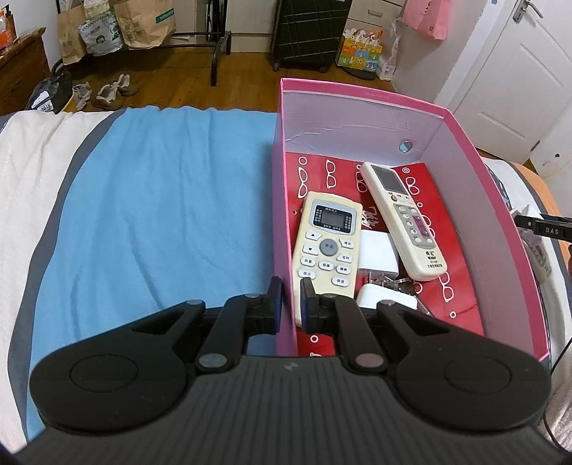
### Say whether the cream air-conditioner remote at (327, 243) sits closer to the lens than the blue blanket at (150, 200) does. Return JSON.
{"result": true}

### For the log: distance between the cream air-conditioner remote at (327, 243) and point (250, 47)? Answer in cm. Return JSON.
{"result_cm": 154.5}

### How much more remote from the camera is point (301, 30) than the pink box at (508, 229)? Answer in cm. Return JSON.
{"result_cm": 91.8}

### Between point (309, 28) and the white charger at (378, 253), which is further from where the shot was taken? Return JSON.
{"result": "point (309, 28)"}

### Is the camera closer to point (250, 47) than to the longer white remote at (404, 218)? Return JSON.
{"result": false}

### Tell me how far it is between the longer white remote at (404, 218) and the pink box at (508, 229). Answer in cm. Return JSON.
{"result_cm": 10.9}

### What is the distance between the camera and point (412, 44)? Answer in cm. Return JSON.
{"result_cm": 117.9}

